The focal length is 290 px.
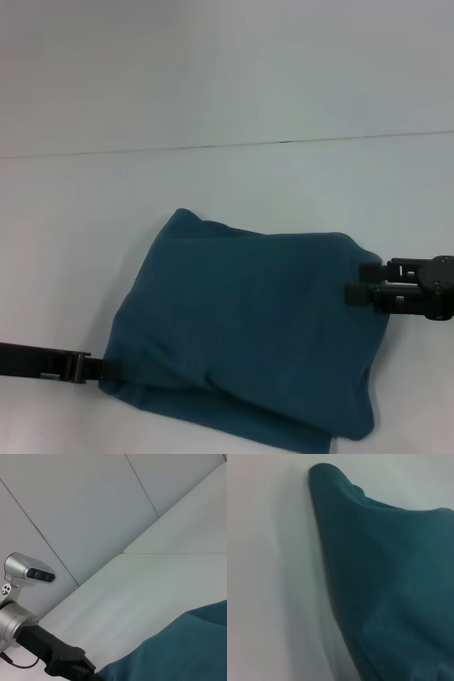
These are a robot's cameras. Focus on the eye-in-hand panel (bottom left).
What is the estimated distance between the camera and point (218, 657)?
0.955 ft

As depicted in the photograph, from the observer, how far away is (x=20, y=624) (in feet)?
1.530

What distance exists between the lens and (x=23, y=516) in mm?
858

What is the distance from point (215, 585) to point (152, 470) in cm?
64.7

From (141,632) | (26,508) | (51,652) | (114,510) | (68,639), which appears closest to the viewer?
(51,652)

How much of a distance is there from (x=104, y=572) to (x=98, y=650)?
0.382 metres

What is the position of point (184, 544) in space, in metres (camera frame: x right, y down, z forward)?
(0.180, -0.057, 0.723)

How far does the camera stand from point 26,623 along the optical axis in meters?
0.478

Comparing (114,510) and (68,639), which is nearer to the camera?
(68,639)

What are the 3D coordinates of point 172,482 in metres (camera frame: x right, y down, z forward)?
(0.219, -0.316, 1.073)

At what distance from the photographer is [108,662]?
0.497 meters

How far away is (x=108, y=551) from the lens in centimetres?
99.2

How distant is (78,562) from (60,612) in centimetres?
19.4

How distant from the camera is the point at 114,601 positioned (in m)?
0.684

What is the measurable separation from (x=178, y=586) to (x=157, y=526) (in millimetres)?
437

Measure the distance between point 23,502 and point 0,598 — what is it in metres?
0.442

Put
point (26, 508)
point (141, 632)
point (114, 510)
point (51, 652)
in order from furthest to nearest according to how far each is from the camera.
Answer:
1. point (114, 510)
2. point (26, 508)
3. point (141, 632)
4. point (51, 652)

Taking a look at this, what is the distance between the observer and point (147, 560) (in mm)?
779

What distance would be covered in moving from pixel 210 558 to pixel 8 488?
23.32 inches

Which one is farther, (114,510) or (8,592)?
(114,510)

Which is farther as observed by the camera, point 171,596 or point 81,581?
point 81,581

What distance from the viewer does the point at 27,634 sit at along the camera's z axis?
462 mm

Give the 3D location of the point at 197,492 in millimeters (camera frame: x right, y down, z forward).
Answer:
(302, -272, 1038)
